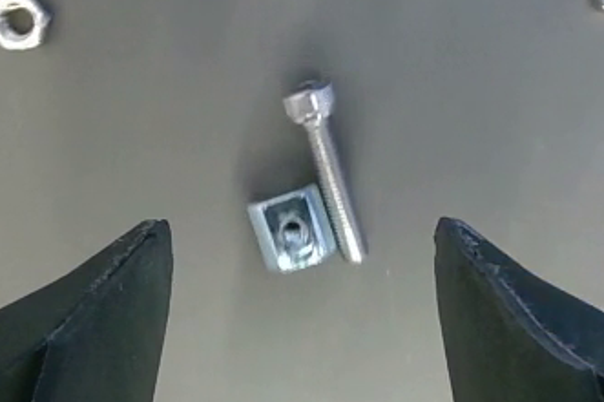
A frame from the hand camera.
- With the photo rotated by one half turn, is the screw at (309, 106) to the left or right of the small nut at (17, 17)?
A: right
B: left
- B
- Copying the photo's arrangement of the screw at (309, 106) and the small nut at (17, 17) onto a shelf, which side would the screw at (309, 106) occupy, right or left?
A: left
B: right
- B
